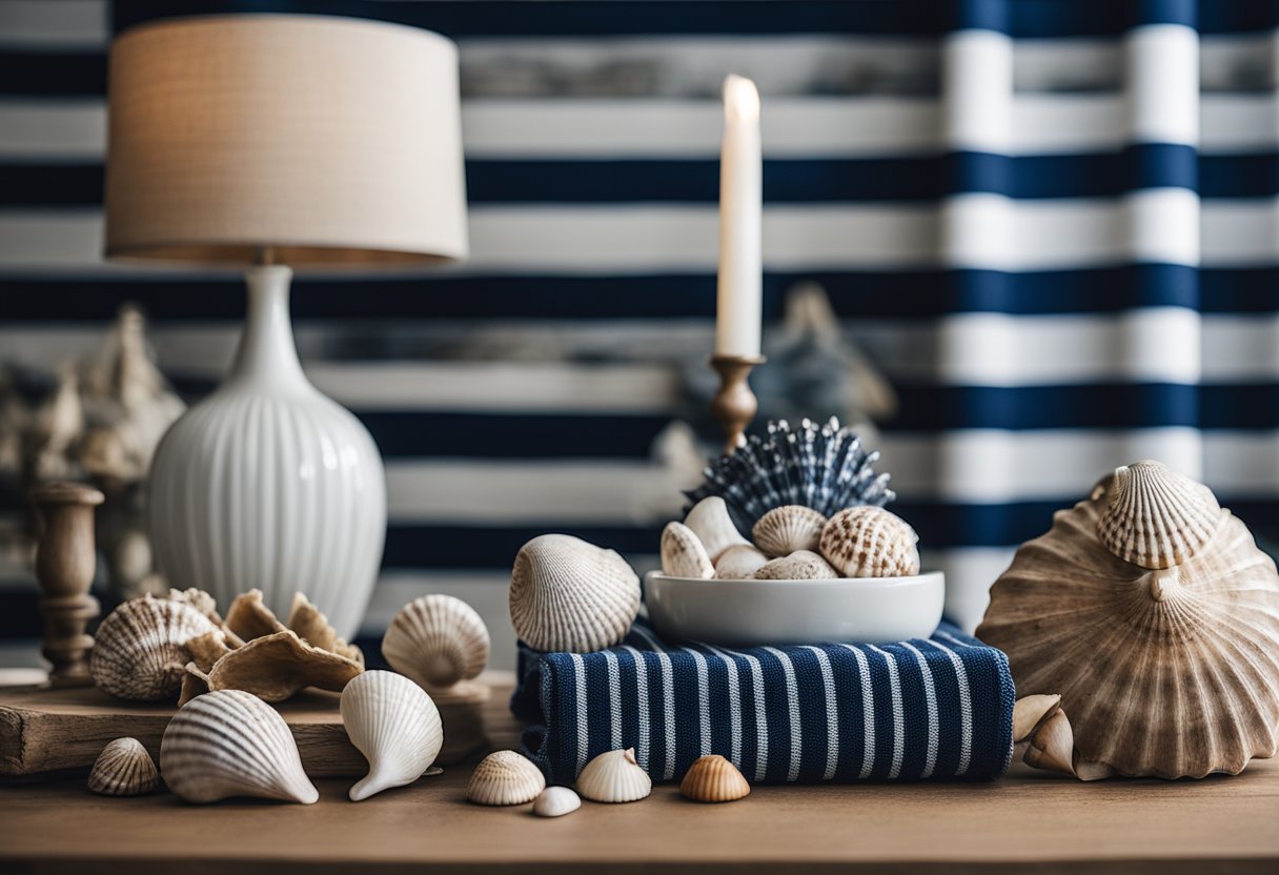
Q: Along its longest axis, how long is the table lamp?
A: 47.5 centimeters
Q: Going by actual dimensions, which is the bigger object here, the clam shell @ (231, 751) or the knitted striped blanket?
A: the knitted striped blanket
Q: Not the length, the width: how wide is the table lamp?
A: 28.5 centimeters
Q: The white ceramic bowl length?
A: 17.3 centimeters
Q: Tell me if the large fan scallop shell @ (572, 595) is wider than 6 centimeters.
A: yes
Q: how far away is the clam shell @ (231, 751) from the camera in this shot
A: 98.4 centimeters
